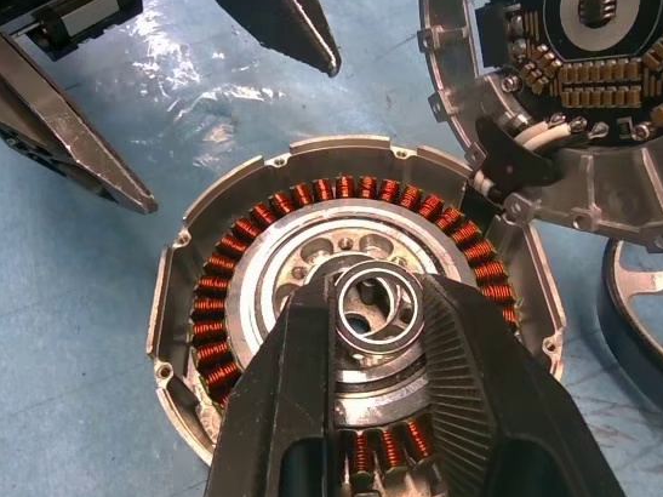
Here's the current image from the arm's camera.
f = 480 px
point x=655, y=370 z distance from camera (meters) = 0.112
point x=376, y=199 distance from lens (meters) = 0.132
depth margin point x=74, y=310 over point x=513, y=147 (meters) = 0.034
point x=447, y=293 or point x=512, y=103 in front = point x=447, y=293
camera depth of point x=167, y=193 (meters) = 0.167
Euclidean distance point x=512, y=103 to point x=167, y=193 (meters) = 0.116
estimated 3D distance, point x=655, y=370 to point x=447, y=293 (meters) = 0.064
